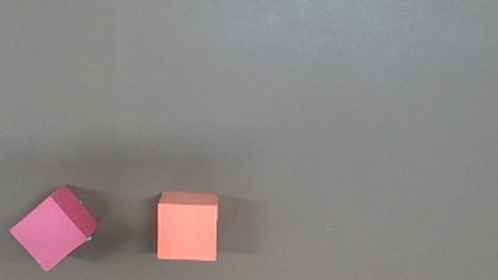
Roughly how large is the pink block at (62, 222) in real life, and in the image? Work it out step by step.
True size ≈ 7.2 cm
Edges: (30, 251), (82, 206)
Size in pixels = √((82 − 30)² + (251 − 206)²) = 69 px
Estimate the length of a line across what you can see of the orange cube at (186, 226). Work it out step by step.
True size ≈ 6.1 cm
Edges: (158, 226), (217, 226)
Size in pixels = 217 − 158 = 59 px
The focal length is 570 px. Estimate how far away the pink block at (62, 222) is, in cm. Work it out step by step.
Depth = focal length × true size ÷ size in pixels = 570 × 7.2 ÷ 69 = 59.5 cm
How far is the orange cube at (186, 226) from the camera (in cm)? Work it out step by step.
Depth = focal length × true size ÷ size in pixels = 570 × 6.1 ÷ 59 = 58.9 cm
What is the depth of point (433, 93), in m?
0.62
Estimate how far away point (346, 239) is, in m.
0.65
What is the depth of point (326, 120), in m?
0.63
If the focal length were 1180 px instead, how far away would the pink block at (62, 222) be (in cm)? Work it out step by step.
Depth = focal length × true size ÷ size in pixels = 1180 × 7.2 ÷ 69 = 123.1 cm
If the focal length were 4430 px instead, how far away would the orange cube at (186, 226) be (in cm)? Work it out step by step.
Depth = focal length × true size ÷ size in pixels = 4430 × 6.1 ÷ 59 = 458.0 cm
